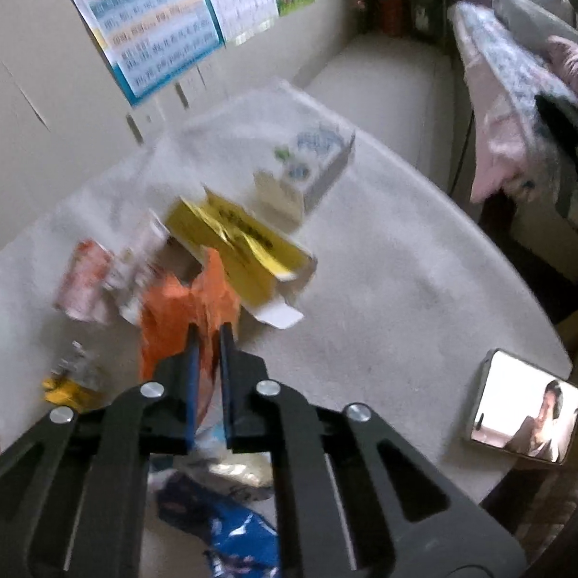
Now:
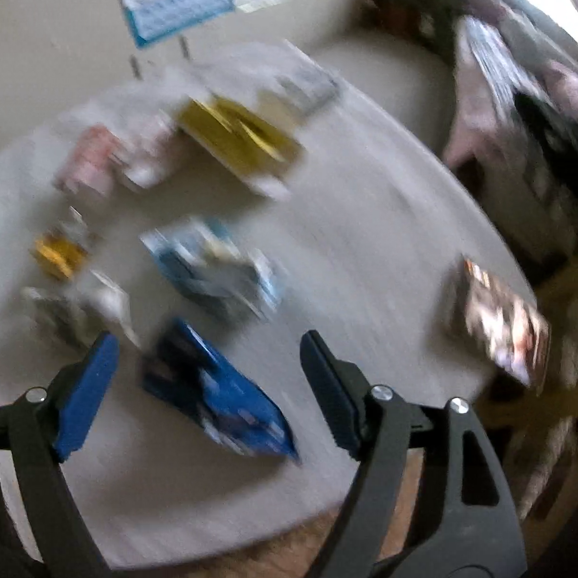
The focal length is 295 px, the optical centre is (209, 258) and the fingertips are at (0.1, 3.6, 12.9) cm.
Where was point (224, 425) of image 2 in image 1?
[229, 563]
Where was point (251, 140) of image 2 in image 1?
[252, 255]
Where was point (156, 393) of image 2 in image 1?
[172, 523]
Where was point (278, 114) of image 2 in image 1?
[280, 202]
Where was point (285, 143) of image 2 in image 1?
[290, 252]
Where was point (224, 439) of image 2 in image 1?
[227, 574]
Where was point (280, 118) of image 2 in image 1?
[282, 208]
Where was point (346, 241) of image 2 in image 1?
[365, 361]
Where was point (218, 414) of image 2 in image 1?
[225, 554]
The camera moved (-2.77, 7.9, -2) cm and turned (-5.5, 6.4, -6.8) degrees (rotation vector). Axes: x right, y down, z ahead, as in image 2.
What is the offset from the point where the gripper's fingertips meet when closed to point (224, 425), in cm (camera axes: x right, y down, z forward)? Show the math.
In image 1: (229, 563)
Lens distortion: too large to triangulate
Depth ≈ 13.7 cm
Right of the camera ≈ 0.8 cm
Down from the camera ≈ 8.8 cm
From the fingertips = (right, down, depth) − fingertips = (0.8, 8.8, 13.7) − (0.1, 3.6, 12.9) = (0.7, 5.2, 0.8) cm
If I closed now, would that point be between the fingertips? no
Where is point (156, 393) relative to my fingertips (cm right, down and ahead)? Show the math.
In image 1: (172, 523)
Lens distortion: too large to triangulate
Depth ≈ 16.9 cm
Right of the camera ≈ -3.3 cm
Down from the camera ≈ 8.5 cm
From the fingertips = (right, down, depth) − fingertips = (-3.3, 8.5, 16.9) − (0.1, 3.6, 12.9) = (-3.4, 4.9, 4.0) cm
If I closed now, would that point be between the fingertips? no
